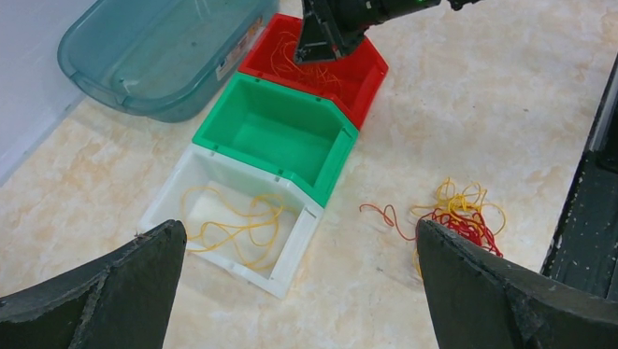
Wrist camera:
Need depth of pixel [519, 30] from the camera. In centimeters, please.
64.9 cm.
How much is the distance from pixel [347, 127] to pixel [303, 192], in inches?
4.5 in.
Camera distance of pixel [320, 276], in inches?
19.5 in.
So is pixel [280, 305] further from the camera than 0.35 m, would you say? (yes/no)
Yes.
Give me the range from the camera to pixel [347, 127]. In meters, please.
0.532 m.
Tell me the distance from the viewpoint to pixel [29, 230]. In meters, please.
0.549 m.
